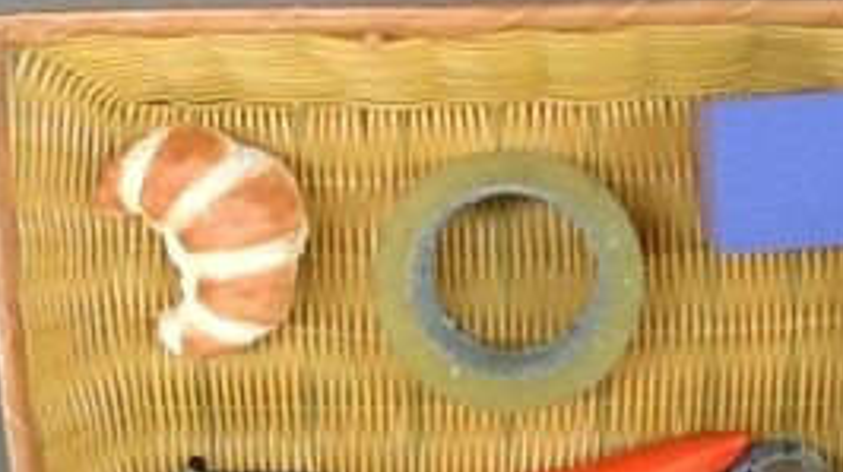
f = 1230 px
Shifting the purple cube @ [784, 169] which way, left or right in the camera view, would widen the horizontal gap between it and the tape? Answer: right
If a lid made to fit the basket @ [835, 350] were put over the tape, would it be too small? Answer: no
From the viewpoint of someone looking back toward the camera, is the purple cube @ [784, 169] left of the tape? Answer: yes
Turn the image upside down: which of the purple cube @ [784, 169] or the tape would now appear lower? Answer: the purple cube
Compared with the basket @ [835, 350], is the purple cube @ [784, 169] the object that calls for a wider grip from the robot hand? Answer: no
